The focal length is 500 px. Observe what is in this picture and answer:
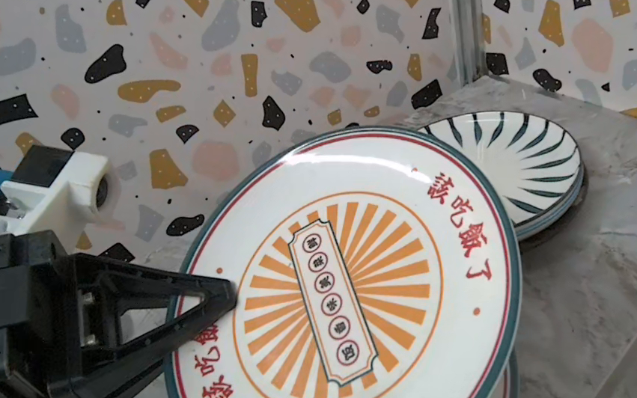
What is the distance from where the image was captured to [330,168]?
0.290 meters

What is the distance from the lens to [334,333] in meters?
0.239

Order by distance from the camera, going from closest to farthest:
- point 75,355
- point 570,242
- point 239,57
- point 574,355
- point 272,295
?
1. point 75,355
2. point 272,295
3. point 574,355
4. point 570,242
5. point 239,57

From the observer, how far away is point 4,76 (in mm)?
547

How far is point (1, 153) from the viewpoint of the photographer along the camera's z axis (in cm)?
56.7

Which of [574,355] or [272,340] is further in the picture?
[574,355]

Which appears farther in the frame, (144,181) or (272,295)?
(144,181)

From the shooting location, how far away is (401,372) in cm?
21.4

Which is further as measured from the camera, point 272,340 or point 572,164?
point 572,164

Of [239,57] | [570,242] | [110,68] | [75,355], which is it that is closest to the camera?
[75,355]

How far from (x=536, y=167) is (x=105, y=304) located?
0.384 metres

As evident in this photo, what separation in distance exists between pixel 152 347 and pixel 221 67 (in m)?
0.444

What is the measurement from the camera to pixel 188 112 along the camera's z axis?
637mm

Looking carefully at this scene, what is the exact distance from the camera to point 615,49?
22.23 inches

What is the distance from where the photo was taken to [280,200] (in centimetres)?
29.3

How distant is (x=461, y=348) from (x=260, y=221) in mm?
135

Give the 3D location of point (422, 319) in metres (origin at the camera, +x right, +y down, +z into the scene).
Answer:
(0.048, 0.052, 0.224)

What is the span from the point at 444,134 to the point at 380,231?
13.15 inches

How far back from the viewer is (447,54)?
77.2cm

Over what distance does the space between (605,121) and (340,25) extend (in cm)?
35.1

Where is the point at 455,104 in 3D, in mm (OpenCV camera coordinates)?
(192, -121, 686)

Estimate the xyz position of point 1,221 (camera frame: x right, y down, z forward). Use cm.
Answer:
(-16.3, 1.2, 27.9)

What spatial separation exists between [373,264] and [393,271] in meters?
0.012
